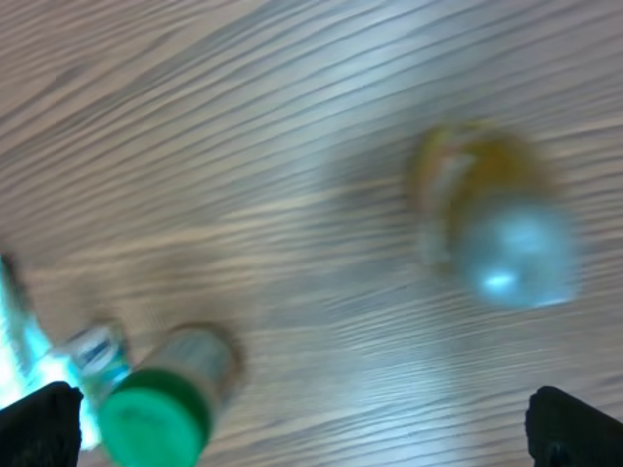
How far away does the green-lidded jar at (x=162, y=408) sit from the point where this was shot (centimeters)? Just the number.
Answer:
25.0
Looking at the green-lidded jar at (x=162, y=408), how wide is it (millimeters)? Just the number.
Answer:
62
